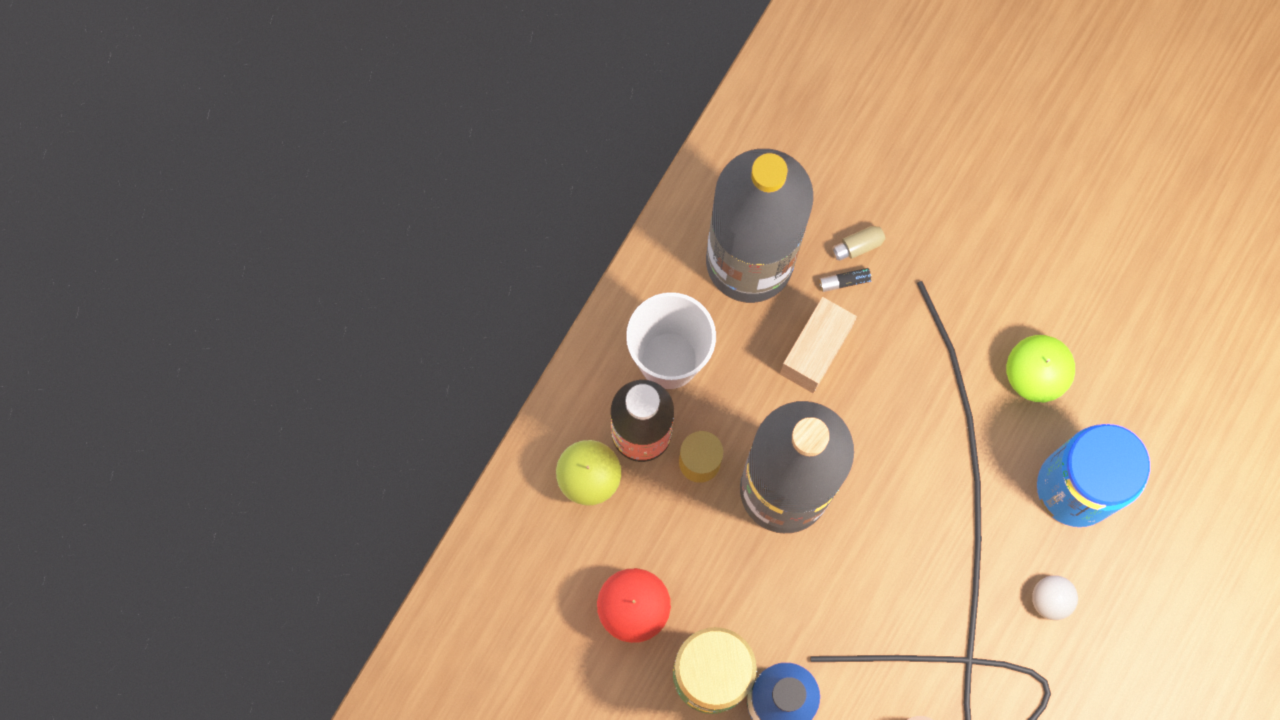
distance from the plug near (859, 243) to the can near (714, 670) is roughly 1.5 ft
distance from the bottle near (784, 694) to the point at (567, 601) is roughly 0.9 ft
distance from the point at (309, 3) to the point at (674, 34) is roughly 1.7 ft
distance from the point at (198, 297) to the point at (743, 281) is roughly 3.6 ft
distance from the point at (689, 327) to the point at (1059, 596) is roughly 1.4 ft
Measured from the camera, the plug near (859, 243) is 7.0 ft away.
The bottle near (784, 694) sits 6.3 ft from the camera.
